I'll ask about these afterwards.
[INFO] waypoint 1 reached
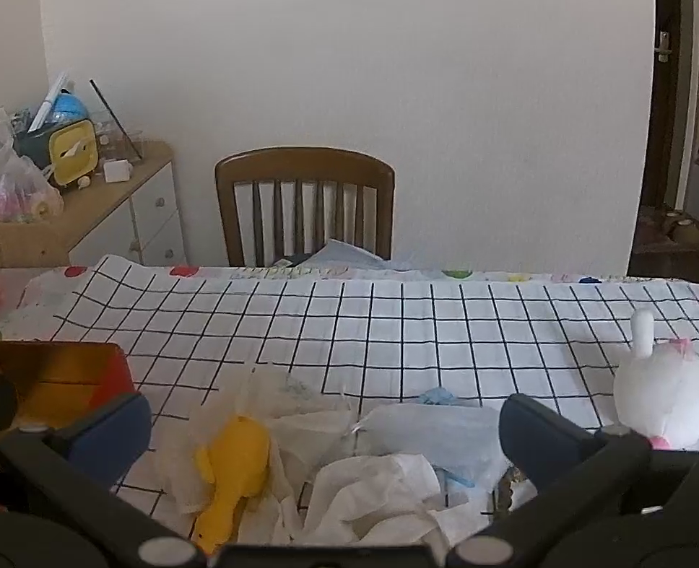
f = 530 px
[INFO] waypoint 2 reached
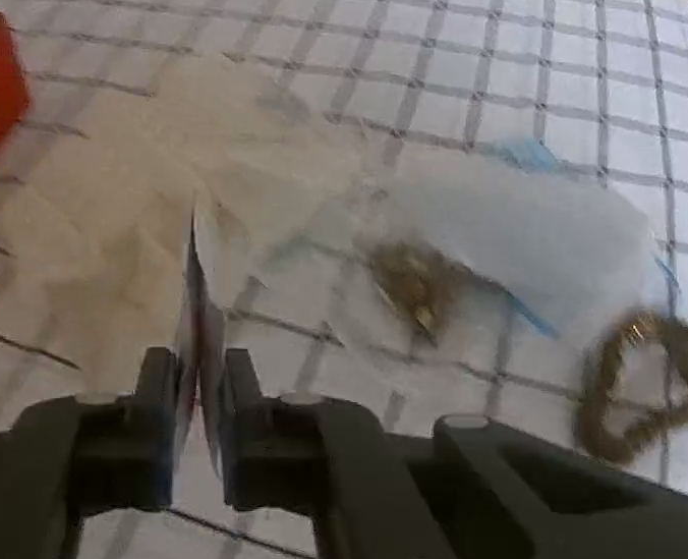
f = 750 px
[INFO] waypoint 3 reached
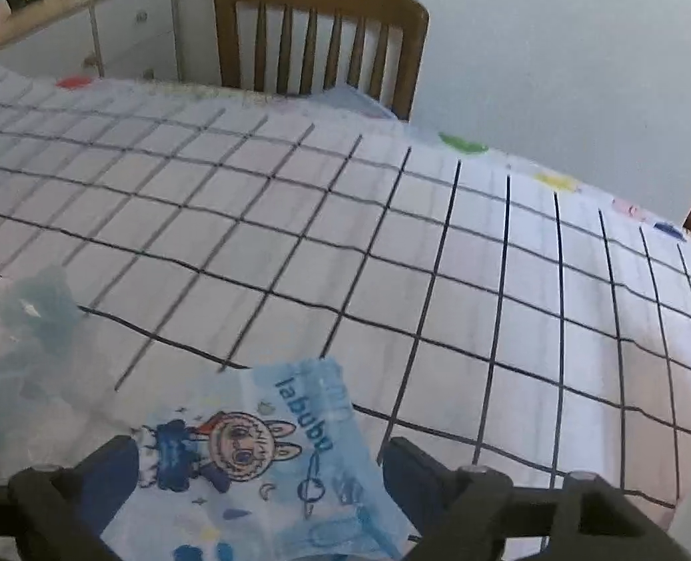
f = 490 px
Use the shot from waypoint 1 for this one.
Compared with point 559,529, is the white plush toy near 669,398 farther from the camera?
Yes

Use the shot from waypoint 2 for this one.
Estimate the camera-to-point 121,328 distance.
0.306 m or so.

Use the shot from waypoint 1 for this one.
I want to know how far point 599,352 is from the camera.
Roughly 0.553 m.

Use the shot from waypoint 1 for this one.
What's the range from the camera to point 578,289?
Roughly 0.677 m.

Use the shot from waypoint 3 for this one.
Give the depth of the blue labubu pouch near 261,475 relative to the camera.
It's about 0.167 m away.

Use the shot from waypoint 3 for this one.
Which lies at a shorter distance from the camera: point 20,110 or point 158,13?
Point 20,110 is nearer the lens.

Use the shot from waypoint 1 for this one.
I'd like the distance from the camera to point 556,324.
That's 0.605 m.

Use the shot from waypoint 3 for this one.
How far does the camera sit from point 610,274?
Depth: 0.292 m.

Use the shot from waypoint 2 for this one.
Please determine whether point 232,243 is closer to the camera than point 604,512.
No

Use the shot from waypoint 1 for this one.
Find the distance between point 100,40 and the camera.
Its depth is about 1.180 m.

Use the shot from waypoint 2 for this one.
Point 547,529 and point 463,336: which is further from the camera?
Point 463,336 sits farther back.

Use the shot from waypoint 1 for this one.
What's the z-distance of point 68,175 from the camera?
About 1.037 m from the camera.

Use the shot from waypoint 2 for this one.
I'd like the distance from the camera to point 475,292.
That's 0.336 m.

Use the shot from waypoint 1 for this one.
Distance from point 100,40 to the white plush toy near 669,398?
Around 1.407 m, point to point.

